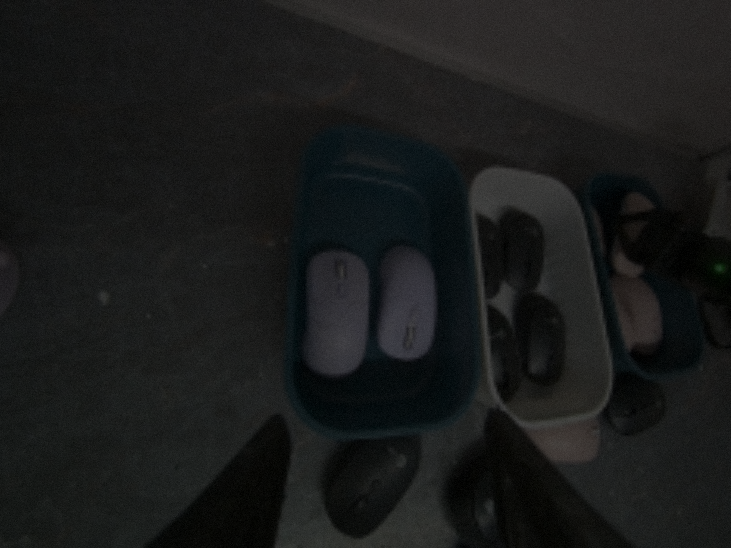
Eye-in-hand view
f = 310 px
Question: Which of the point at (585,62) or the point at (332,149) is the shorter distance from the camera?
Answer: The point at (332,149).

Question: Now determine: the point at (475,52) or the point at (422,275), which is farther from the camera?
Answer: The point at (475,52).

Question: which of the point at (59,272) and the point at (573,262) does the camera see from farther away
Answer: The point at (573,262).

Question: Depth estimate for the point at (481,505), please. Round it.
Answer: About 28 cm.

